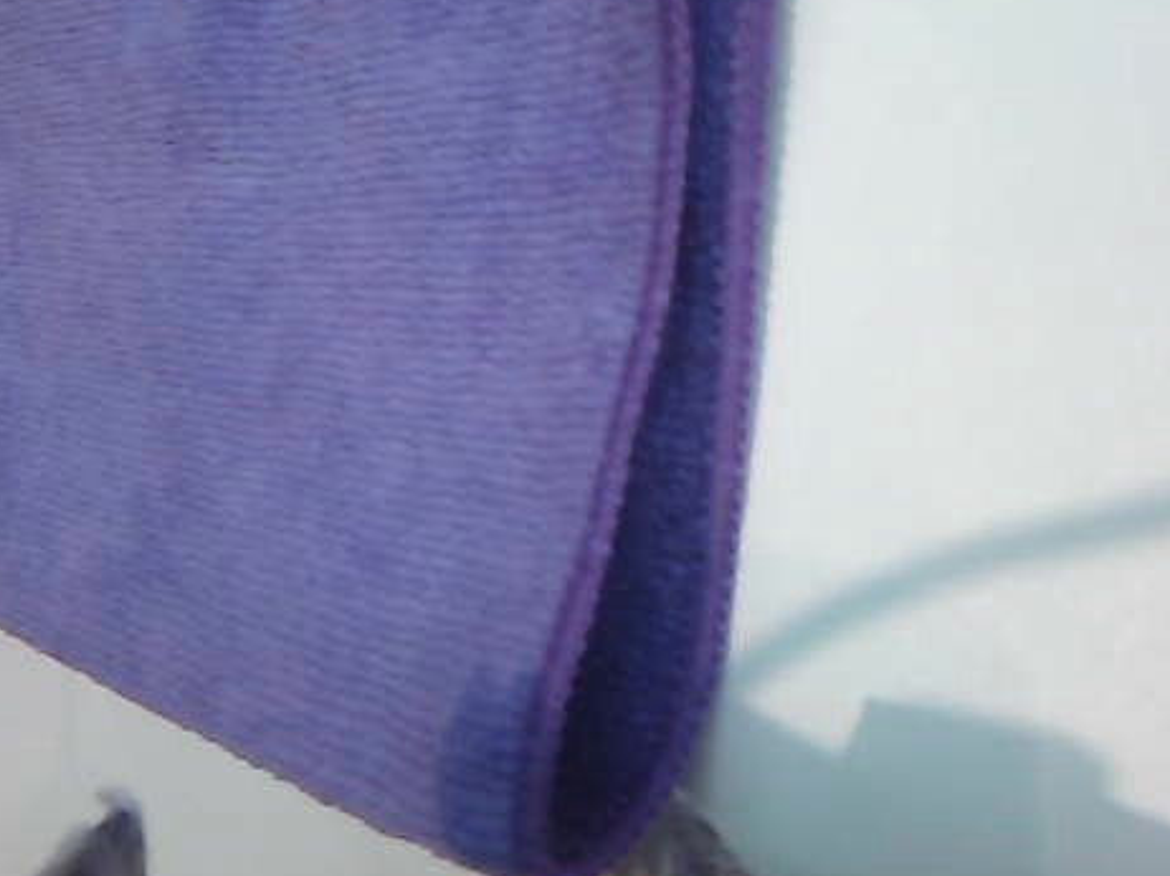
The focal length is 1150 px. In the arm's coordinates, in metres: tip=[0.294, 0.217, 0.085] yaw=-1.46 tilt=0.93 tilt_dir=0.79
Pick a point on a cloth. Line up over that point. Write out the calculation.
Cloth: pixel (244, 289)
Going straight down, the gripper lands at: (721, 731)
Error right in the image: about -0.083 m
Error up in the image: about 0.060 m
Image right, in the arm's axes = (cos(yaw), sin(yaw)) = (cos(-1.46), sin(-1.46)) = (0.111, -0.994)
Image up, in the arm's axes = (-sin(yaw), cos(yaw)) = (0.994, 0.111)
Move = error right * image right + error up * image up = -0.083 * (0.111, -0.994) + 0.060 * (0.994, 0.111) = (0.050, 0.089) m
New position = tip + move = (0.294, 0.217) + (0.050, 0.089) = (0.344, 0.306) m
Length of the move = sqrt(0.050^2 + 0.089^2) = 0.102 m
Lined up to begin with (within 0.02 m)? 0.102 >= 0.02, so no
